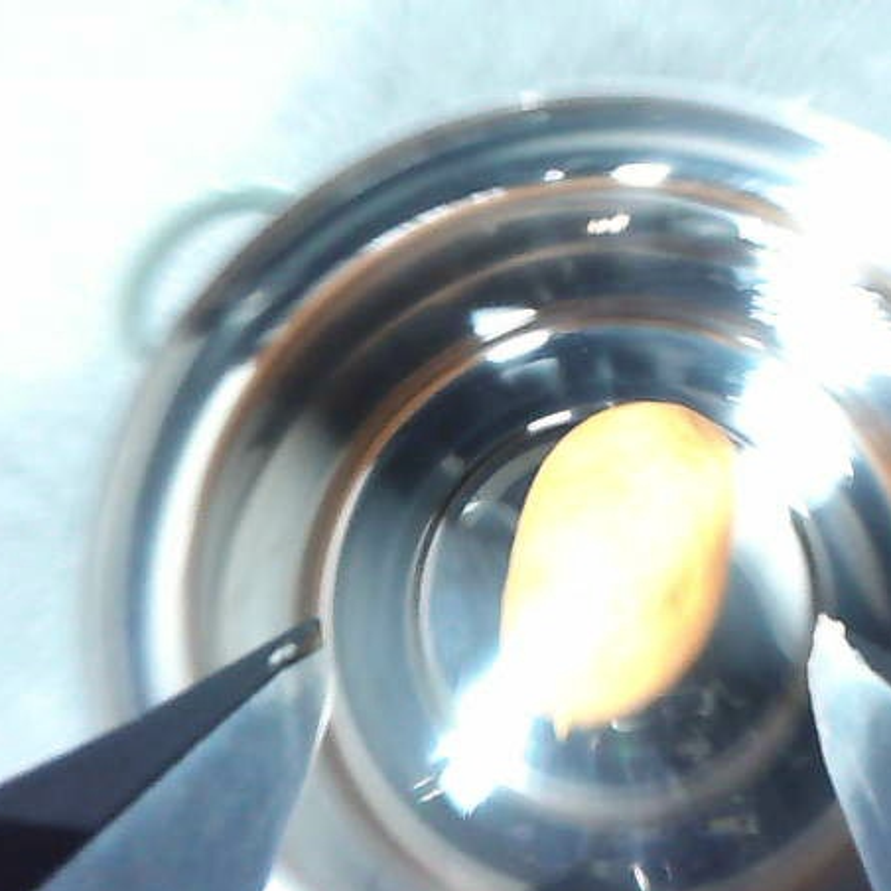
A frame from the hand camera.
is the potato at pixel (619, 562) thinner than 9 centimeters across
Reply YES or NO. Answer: YES
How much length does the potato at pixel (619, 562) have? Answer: 8.9 centimeters
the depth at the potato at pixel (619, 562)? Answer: 22.3 centimeters
